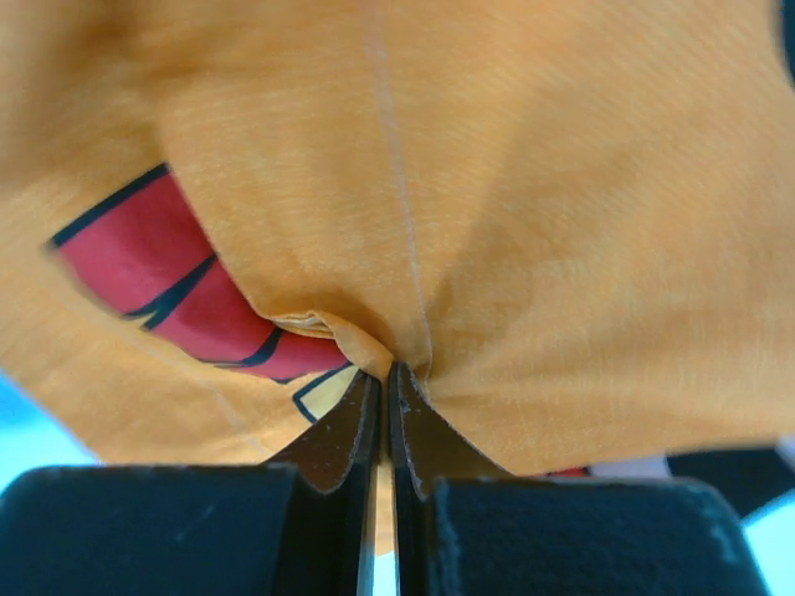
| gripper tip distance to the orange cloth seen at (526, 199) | 66 millimeters. |
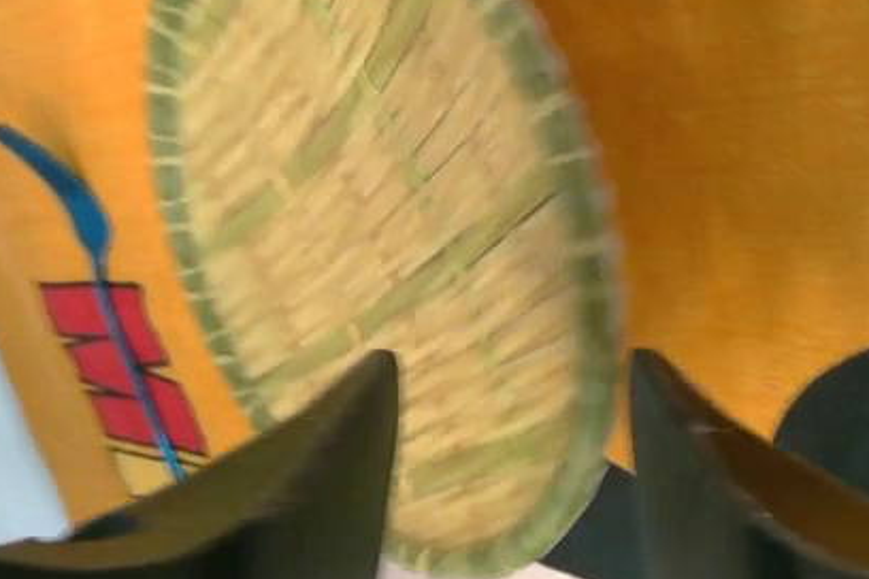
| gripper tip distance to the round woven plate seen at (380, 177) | 79 millimeters. |
